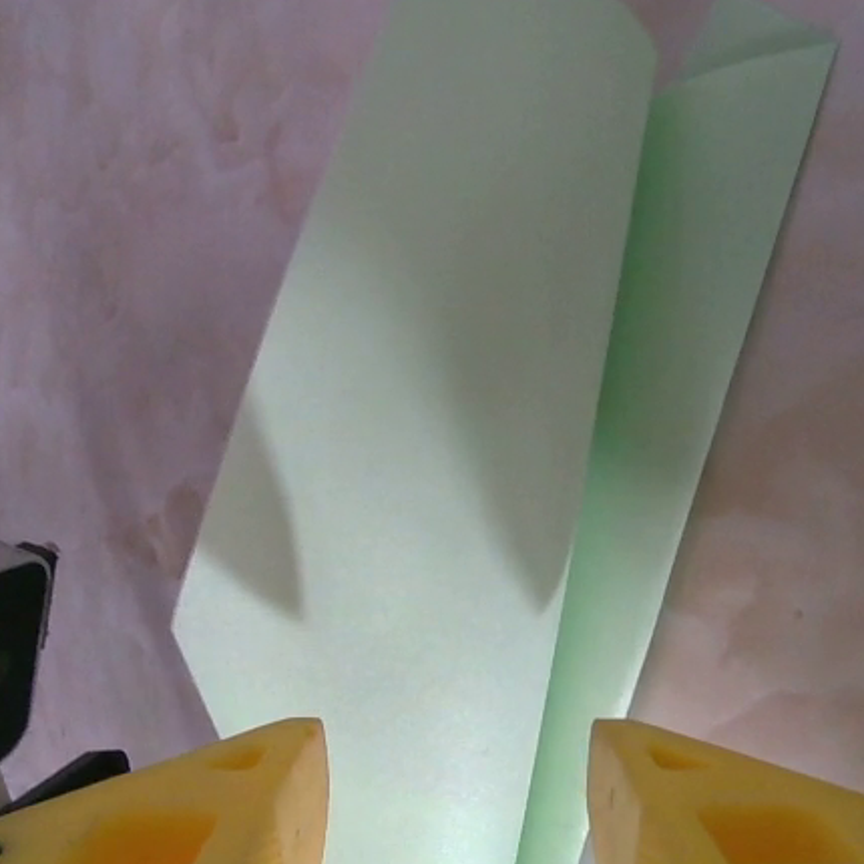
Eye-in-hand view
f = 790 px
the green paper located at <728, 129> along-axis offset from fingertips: 4 centimeters.
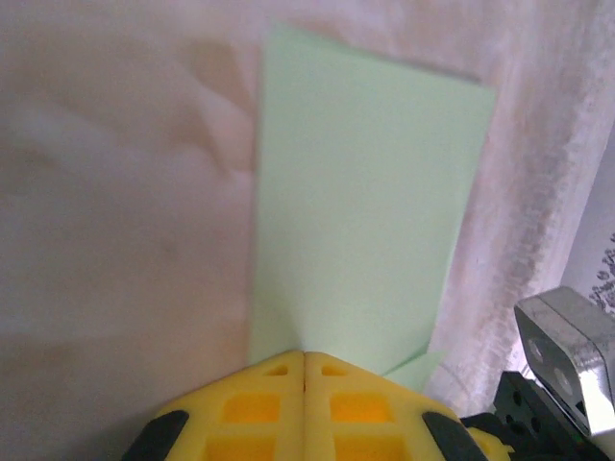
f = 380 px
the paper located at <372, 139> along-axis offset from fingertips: 2 centimeters.
